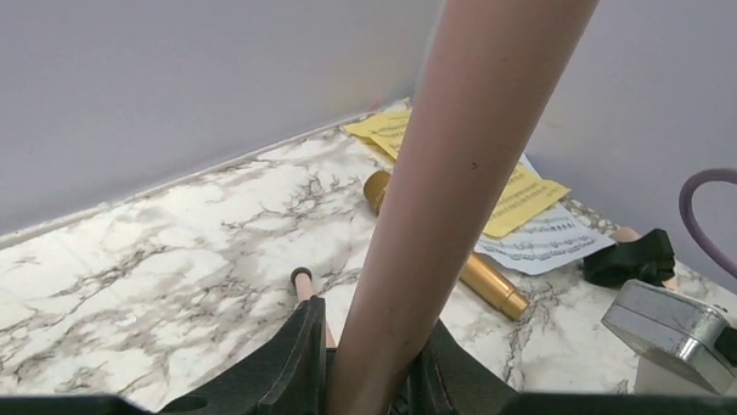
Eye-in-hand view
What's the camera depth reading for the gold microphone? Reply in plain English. Maybe 50.9 centimetres.
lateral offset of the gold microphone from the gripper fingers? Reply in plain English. My estimate is 9.9 centimetres to the right.
